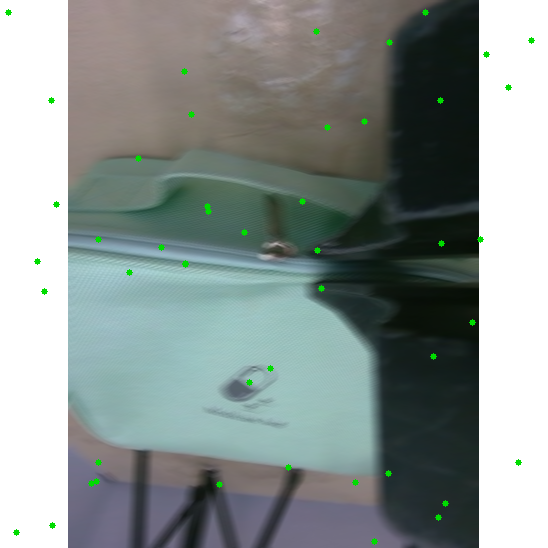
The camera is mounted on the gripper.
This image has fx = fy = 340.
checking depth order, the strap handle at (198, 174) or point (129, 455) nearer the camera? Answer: The strap handle at (198, 174).
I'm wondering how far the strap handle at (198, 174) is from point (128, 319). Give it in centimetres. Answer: Estimated: 7.7 centimeters.
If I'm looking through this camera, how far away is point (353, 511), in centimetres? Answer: Looks like 66.0 centimeters.
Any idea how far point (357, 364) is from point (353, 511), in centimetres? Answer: Roughly 65.8 centimeters.
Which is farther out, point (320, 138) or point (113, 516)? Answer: Point (113, 516), by depth.
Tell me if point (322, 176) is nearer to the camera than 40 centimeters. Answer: Yes.
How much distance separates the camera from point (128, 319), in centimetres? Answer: Somewhere near 16.1 centimeters.
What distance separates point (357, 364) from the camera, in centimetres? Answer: It's roughly 17.7 centimeters from the lens.
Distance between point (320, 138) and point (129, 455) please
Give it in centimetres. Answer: About 64.3 centimeters, straight-line.
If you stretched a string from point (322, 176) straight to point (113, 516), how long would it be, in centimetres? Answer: Somewhere around 86.6 centimeters.
